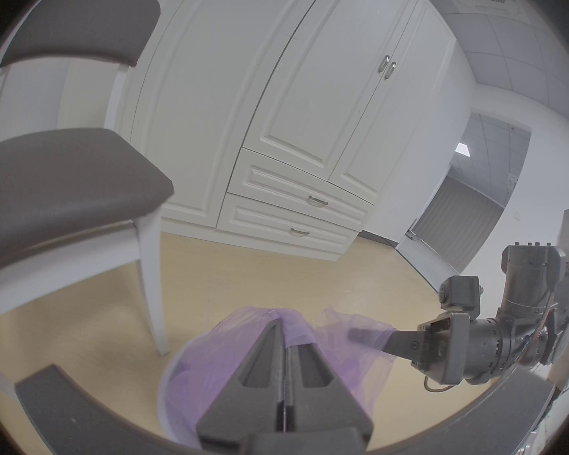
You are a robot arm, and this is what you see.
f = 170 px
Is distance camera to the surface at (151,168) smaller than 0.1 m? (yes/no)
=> No.
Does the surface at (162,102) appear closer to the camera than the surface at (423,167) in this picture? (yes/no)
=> Yes.
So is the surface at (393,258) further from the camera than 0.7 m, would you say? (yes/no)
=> Yes.
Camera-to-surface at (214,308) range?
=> 0.48 m.
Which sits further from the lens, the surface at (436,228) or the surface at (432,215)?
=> The surface at (432,215).
